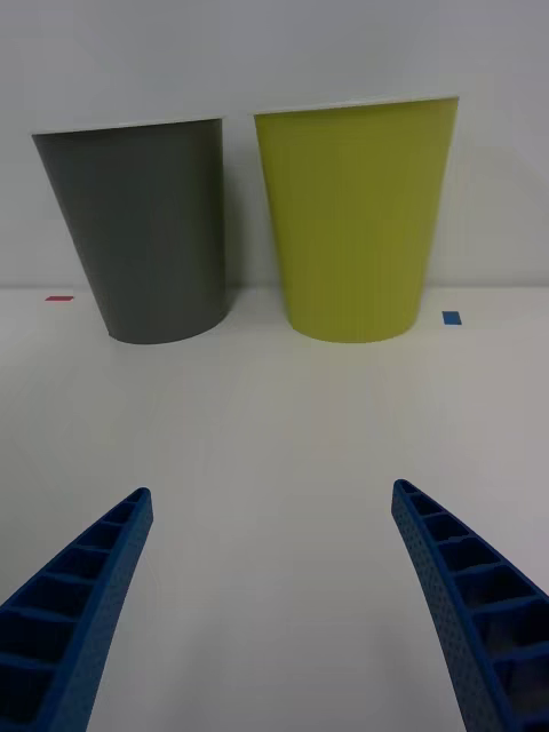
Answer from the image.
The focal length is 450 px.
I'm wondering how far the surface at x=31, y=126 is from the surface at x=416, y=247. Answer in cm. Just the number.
52.5

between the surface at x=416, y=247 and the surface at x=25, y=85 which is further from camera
surface at x=25, y=85

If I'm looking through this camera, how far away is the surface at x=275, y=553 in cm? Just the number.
27.4

